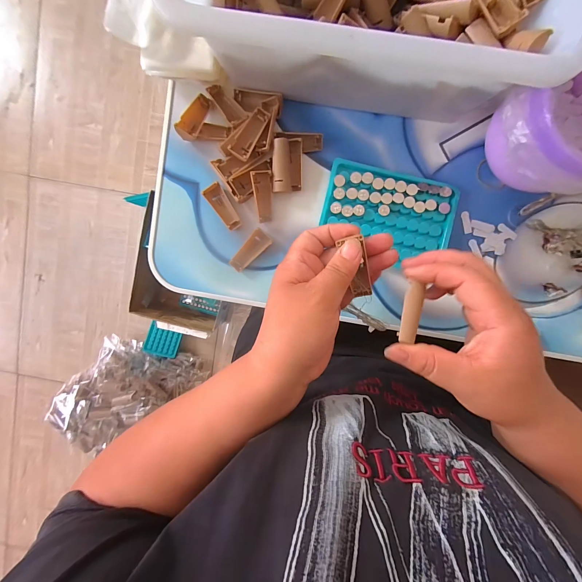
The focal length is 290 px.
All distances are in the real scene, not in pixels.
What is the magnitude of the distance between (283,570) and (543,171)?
0.321 m

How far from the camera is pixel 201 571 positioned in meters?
0.146

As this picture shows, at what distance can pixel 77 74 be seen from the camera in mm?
828

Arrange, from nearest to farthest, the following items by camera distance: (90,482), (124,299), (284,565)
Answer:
(284,565)
(90,482)
(124,299)

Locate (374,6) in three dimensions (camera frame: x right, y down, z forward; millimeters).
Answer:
(70, -240, 240)

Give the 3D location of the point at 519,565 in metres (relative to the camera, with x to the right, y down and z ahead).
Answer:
(0.120, 0.144, 0.150)

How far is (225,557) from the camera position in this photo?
151 mm

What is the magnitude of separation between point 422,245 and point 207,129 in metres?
0.253

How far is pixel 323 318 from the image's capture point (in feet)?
0.629

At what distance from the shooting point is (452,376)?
0.616ft

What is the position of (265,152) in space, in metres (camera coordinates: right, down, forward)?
(-0.025, -0.138, 0.283)

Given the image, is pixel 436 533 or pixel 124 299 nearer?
pixel 436 533

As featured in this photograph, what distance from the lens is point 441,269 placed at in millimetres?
196

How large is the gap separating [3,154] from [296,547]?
1246mm

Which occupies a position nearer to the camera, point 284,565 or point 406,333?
point 284,565

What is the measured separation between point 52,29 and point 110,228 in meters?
0.569

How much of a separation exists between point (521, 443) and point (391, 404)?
0.294 feet

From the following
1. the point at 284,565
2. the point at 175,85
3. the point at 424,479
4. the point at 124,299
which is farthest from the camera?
the point at 124,299

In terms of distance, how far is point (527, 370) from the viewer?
0.175m

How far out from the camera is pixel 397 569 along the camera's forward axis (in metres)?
0.149

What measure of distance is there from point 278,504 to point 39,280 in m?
1.032

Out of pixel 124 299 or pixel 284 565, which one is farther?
pixel 124 299

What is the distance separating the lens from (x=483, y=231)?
29.6 centimetres
